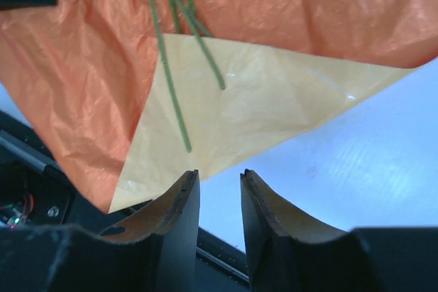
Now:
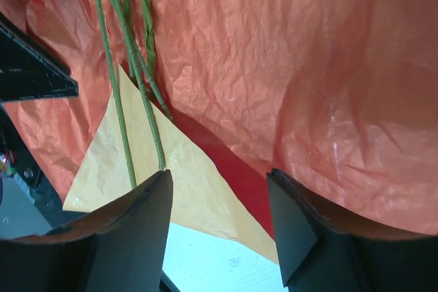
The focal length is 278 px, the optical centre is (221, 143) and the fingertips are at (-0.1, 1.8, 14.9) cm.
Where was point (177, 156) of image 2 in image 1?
[235, 67]
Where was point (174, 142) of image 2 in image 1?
[230, 55]
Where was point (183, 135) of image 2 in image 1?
[236, 42]
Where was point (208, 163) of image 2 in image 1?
[265, 52]
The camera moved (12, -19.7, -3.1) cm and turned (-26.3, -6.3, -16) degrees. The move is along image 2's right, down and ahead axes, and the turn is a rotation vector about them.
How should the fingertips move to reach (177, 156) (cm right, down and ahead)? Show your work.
Match in image 1: (235, 67)
Lens distortion: small
Corrected for the turn = (235, 67) rotated by (26.3, 6.3, 16) degrees = (323, -90)
Shift in y = -90 - 156 = -246 px
Pixels from centre = -90 - 143 = -233 px
Depth = (focal length * move down - pixels from centre * move ahead) / shift = (278 * (-19.7) - (-233) * (-3.1)) / (-246) = (-5476.6 - 722.3) / (-246) = -6198.9 / (-246) = 25.2 cm
Right of the camera = (x - centre x) * depth / focal length = (177 - 221) * 25.2 / 278 = -4.0 cm
Down from the camera = (y - centre y) * depth / focal length = (156 - 143) * 25.2 / 278 = 1.2 cm
From the fingertips = (right, down, depth) - fingertips = (-4.0, 1.2, 25.2) - (-0.1, 1.8, 14.9) = (-3.9, -0.6, 10.3) cm
Is that point where the fingertips would close? no
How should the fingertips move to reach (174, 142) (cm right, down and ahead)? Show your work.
Match in image 1: (230, 55)
Lens distortion: small
Corrected for the turn = (230, 55) rotated by (26.3, 6.3, 16) degrees = (323, -111)
Shift in y = -111 - 142 = -253 px
Pixels from centre = -111 - 143 = -254 px
Depth = (focal length * move down - pixels from centre * move ahead) / shift = (278 * (-19.7) - (-254) * (-3.1)) / (-253) = (-5476.6 - 787.4) / (-253) = -6264 / (-253) = 24.8 cm
Right of the camera = (x - centre x) * depth / focal length = (174 - 221) * 24.8 / 278 = -4.2 cm
Down from the camera = (y - centre y) * depth / focal length = (142 - 143) * 24.8 / 278 = -0.1 cm
From the fingertips = (right, down, depth) - fingertips = (-4.2, -0.1, 24.8) - (-0.1, 1.8, 14.9) = (-4.1, -1.9, 9.9) cm
Is that point where the fingertips would close? no
